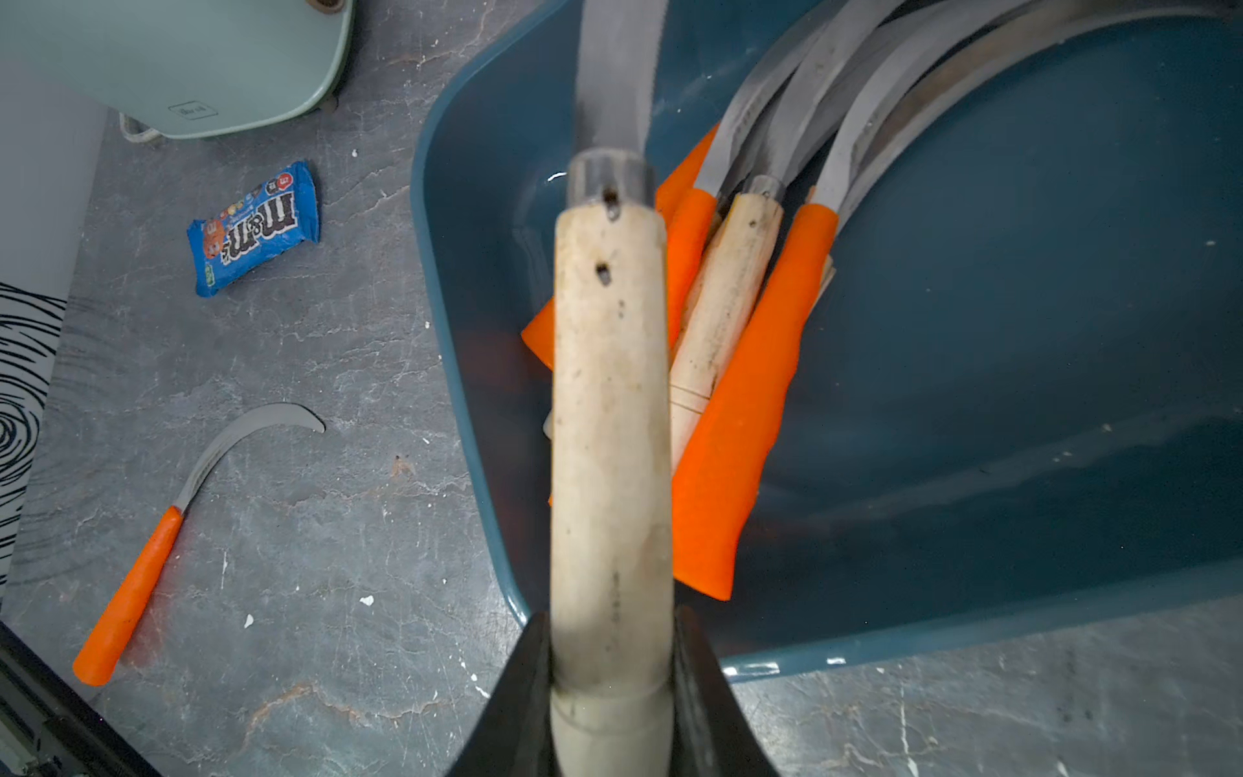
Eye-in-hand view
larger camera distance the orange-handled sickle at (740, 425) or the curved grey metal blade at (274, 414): curved grey metal blade
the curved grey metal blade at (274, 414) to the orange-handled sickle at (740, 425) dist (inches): 13.4
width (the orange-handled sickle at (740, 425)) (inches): 1.0
